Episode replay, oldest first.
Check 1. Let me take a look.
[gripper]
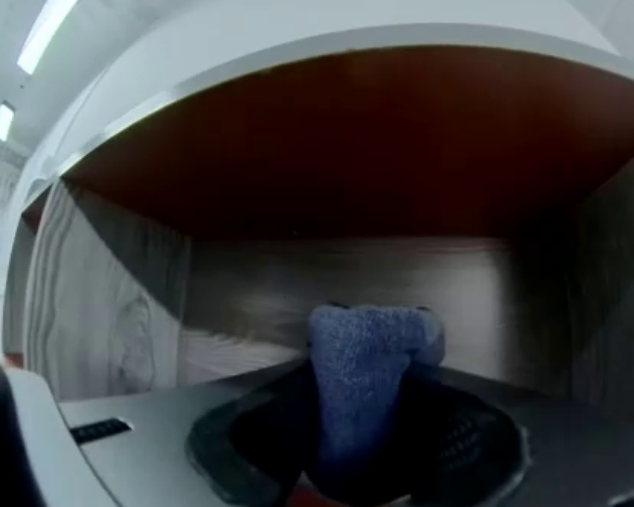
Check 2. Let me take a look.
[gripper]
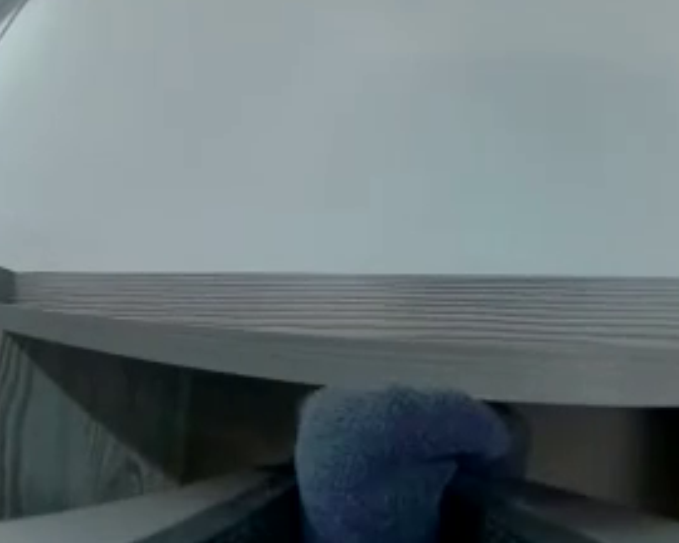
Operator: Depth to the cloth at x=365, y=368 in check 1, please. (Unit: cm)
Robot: 7.2 cm.
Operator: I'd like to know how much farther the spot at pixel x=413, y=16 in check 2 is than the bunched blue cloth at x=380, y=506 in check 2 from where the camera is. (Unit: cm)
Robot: 23.2 cm.
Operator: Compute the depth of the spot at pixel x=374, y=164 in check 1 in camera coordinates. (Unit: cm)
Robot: 8.5 cm.
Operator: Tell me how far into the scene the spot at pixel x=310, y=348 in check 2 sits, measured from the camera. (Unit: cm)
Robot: 8.5 cm.
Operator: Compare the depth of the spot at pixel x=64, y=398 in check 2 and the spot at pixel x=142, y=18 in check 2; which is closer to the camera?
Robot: The spot at pixel x=64, y=398 in check 2.
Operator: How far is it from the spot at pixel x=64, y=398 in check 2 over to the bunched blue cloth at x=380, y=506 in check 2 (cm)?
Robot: 18.0 cm.
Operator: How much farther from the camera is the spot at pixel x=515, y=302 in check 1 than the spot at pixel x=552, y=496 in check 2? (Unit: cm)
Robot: 5.4 cm.
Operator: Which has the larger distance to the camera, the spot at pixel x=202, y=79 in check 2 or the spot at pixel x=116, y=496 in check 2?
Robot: The spot at pixel x=202, y=79 in check 2.
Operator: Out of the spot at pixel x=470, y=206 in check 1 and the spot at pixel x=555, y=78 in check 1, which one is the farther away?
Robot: The spot at pixel x=470, y=206 in check 1.
